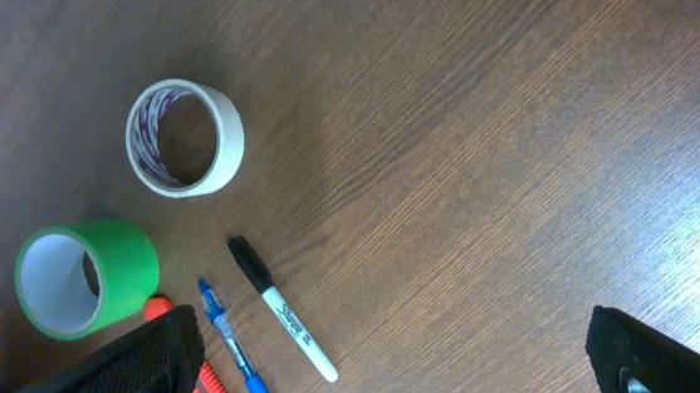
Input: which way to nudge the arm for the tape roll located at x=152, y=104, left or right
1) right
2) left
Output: 2) left
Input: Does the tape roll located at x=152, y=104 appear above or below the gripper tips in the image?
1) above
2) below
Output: 1) above
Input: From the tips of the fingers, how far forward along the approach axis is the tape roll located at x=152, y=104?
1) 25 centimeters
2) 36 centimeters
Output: 1) 25 centimeters
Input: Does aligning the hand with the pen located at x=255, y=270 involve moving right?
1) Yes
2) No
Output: 2) No
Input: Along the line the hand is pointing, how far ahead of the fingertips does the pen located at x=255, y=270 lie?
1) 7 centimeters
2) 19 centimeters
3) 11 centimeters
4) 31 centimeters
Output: 2) 19 centimeters
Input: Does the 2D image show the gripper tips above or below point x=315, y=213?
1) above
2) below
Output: 2) below
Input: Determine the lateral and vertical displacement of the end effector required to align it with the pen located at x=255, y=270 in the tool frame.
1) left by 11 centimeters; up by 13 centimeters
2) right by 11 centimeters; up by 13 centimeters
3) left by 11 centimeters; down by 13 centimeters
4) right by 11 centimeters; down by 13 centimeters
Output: 3) left by 11 centimeters; down by 13 centimeters
